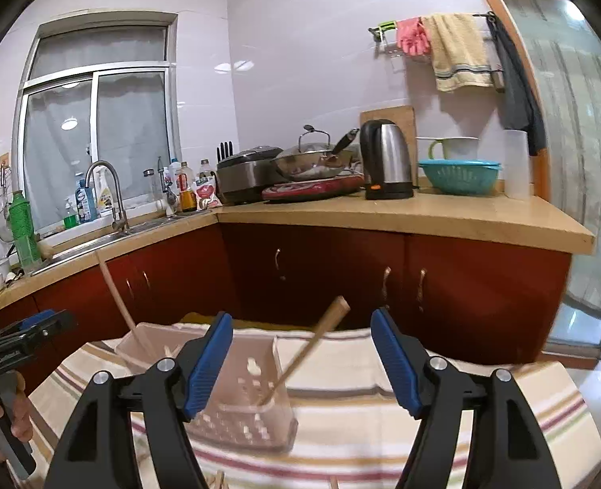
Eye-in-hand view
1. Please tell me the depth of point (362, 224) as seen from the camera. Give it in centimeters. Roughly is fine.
About 52 centimeters
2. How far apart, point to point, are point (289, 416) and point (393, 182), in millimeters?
About 595 millimeters
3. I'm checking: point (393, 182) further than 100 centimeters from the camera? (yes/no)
No
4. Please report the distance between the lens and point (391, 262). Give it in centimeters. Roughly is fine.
About 51 centimeters
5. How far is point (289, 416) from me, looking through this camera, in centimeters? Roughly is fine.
About 23 centimeters
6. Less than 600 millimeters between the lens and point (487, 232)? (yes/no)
Yes
